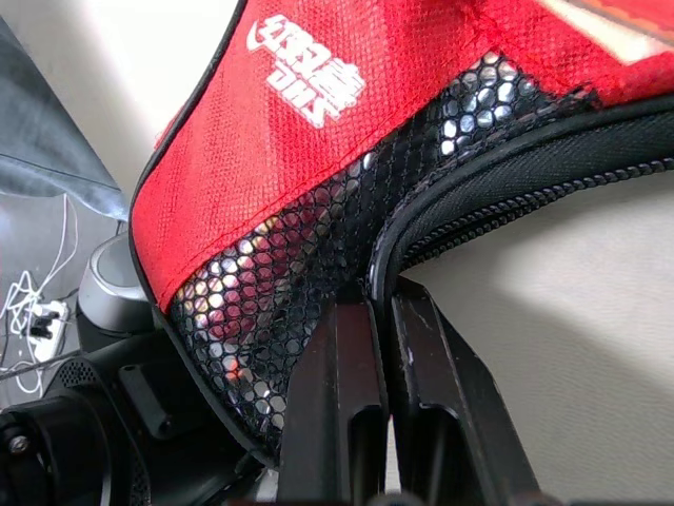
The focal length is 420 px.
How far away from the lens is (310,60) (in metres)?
0.10

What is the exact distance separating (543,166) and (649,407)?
0.06 metres

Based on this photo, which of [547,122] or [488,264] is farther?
[488,264]

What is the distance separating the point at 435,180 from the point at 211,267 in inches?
2.46

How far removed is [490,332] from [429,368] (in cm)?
4.1

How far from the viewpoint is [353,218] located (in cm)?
9.7

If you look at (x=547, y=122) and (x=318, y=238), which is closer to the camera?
(x=547, y=122)

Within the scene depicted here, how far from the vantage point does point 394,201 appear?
0.09 m

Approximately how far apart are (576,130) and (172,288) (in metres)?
0.10

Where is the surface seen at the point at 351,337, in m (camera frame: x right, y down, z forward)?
(0.003, 0.014, 0.070)

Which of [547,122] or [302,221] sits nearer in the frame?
[547,122]

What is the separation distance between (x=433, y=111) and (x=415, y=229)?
2.7cm

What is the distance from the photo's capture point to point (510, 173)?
0.08 metres

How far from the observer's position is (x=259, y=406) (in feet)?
0.35

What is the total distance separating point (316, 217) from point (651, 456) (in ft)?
0.28

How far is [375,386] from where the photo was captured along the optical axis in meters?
0.06

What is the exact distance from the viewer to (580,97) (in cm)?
7.3

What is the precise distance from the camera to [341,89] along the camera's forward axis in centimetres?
9.4

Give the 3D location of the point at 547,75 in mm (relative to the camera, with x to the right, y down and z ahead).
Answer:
(42, -35, 80)

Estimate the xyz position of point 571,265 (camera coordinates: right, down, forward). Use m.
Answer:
(0.054, 0.003, 0.093)

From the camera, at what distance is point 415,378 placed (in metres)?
0.07
